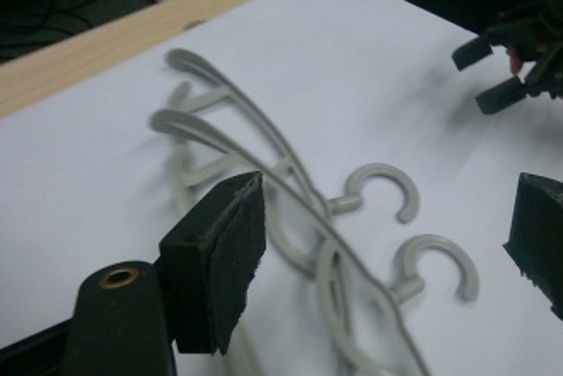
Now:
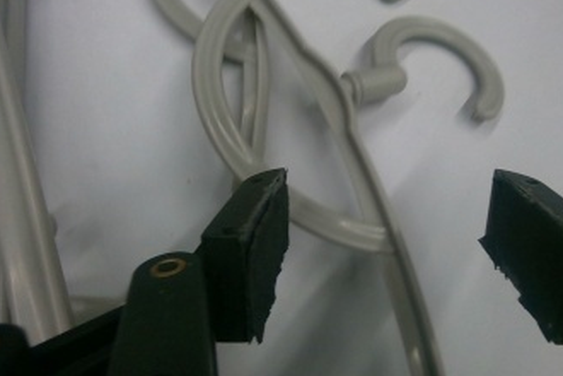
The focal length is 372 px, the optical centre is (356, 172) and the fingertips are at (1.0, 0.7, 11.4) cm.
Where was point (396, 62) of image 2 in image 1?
[417, 272]
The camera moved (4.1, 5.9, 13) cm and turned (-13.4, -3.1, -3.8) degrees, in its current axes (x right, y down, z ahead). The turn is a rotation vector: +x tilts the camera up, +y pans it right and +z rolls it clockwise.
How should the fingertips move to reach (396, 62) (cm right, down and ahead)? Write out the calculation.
Match in image 1: (417, 272)
Lens distortion: small
With the camera's turn undone = (417, 272) rotated by (13.4, 3.1, 3.8) degrees = (432, 188)
Disparity in y = 188 - 62 = 126 px
Pixels from centre = 188 - 172 = 16 px
Depth = (focal length * move down - pixels from centre * move ahead) / disparity = (372 * 5.9 - 16 * 13) / 126 = (2194.8 - 208) / 126 = 1986.8 / 126 = 15.8 cm
Right of the camera = (x - centre x) * depth / focal length = (396 - 356) * 15.8 / 372 = 1.7 cm
Down from the camera = (y - centre y) * depth / focal length = (62 - 172) * 15.8 / 372 = -4.7 cm
Offset = (right, down, depth) - fingertips = (1.7, -4.7, 15.8) - (1.0, 0.7, 11.4) = (0.7, -5.4, 4.4) cm
Is that point where the fingertips would close? no
